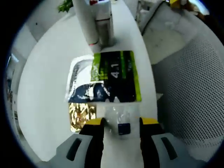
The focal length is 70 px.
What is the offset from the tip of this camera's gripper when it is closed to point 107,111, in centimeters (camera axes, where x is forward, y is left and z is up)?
(0.3, 1.7, 0.5)

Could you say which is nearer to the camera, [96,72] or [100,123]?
[100,123]

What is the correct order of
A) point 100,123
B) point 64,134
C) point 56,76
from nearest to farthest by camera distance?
point 100,123
point 64,134
point 56,76

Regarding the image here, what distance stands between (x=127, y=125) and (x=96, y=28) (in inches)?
7.63

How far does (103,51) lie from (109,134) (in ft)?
0.610

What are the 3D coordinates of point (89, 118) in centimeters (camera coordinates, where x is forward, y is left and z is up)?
(12.3, 5.6, -6.0)

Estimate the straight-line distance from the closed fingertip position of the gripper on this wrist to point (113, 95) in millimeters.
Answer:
35

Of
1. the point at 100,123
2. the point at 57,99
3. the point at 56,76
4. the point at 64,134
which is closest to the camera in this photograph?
the point at 100,123

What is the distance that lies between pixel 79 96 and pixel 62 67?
4.43 inches

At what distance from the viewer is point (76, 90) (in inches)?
5.42

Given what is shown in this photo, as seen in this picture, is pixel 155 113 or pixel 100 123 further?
pixel 155 113

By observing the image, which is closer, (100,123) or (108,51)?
(100,123)

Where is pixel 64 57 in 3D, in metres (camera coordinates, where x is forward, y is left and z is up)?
(0.174, 0.174, 0.092)

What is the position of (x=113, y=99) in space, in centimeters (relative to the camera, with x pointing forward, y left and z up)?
(13.2, 1.0, -2.3)

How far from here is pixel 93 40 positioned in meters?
0.130

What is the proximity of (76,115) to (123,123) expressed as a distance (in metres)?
0.094

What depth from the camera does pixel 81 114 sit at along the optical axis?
12.4 cm

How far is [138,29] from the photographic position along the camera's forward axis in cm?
20.3

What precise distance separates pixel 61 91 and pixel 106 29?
0.562ft

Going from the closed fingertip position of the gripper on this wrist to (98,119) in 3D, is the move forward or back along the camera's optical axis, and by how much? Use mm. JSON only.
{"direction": "back", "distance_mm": 31}

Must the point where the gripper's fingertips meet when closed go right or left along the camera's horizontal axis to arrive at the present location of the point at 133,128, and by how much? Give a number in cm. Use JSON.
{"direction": "right", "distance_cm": 2.8}

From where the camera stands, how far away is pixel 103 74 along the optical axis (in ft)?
0.477

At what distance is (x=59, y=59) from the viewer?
6.83 inches

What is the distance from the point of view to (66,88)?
0.141 metres

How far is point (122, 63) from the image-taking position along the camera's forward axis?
153 mm

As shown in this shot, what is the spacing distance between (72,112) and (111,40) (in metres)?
0.186

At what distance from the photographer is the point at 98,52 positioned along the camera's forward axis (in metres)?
0.167
